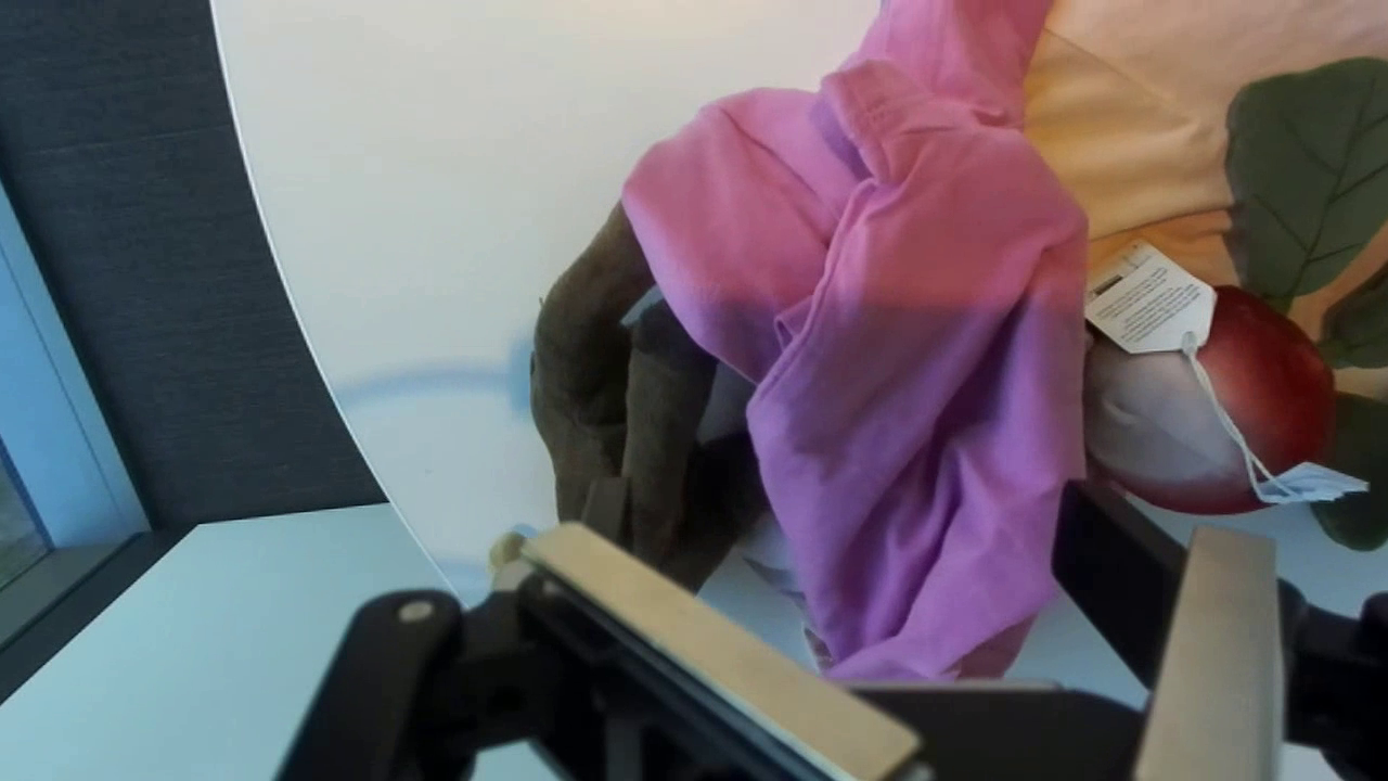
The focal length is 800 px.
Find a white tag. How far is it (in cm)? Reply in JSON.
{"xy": [1154, 303], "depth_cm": 26.7}
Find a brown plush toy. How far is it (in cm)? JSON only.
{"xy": [579, 369], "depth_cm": 27.0}
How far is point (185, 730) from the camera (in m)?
0.99
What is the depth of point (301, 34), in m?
0.28
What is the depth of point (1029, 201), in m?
0.21
